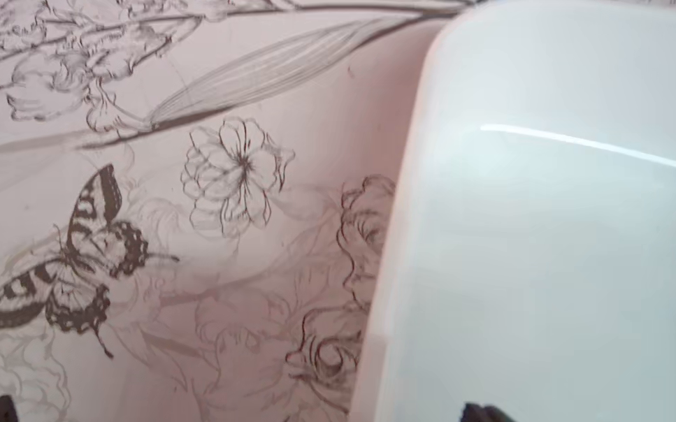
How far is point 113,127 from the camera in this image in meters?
0.233

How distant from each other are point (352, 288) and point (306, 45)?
0.138m

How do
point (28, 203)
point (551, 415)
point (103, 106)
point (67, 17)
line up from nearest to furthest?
point (551, 415) < point (28, 203) < point (103, 106) < point (67, 17)

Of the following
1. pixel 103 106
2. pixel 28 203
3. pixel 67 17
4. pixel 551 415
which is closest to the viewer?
pixel 551 415

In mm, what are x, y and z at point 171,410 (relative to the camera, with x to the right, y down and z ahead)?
(-64, 70, 176)

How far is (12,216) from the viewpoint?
205mm

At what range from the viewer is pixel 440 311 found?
20.2 centimetres

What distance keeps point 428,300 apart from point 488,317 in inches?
0.87

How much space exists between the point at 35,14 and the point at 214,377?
0.828 ft

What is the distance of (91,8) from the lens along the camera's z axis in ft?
0.907

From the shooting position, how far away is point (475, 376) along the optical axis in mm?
192

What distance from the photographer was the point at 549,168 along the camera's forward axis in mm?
239

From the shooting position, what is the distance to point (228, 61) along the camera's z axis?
0.853 feet

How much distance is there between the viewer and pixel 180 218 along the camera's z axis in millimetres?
212

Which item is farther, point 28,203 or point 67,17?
point 67,17

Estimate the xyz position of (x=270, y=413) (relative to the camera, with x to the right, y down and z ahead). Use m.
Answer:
(-0.027, 0.069, 0.180)

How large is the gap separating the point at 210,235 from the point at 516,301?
0.417 ft

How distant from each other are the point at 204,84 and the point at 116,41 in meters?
0.070

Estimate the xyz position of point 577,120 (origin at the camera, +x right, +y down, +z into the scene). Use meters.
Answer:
(0.108, -0.041, 0.245)

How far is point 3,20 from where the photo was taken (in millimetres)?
265

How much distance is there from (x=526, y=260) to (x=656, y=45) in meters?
0.093

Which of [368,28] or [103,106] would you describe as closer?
[103,106]

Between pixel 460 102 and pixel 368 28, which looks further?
pixel 368 28
